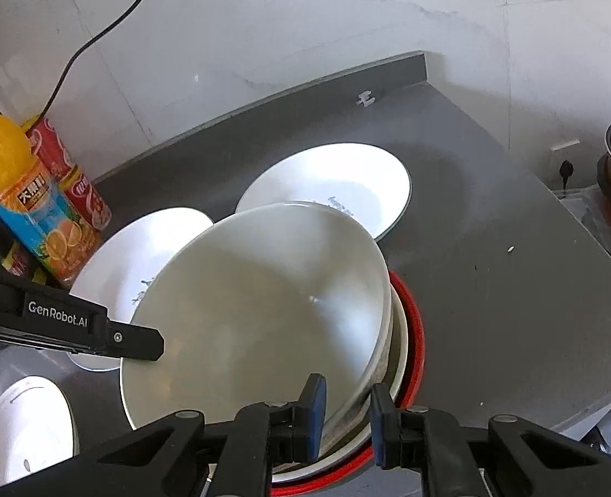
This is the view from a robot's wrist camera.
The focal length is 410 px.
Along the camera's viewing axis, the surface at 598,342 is 10 in out.
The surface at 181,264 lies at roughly 9 in from the camera.
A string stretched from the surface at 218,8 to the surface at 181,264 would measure 16 in.
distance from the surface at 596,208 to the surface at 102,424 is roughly 33 in
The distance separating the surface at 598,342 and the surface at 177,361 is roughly 12 in.
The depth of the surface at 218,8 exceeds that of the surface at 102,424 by 5 in.
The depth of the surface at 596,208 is 24 in.
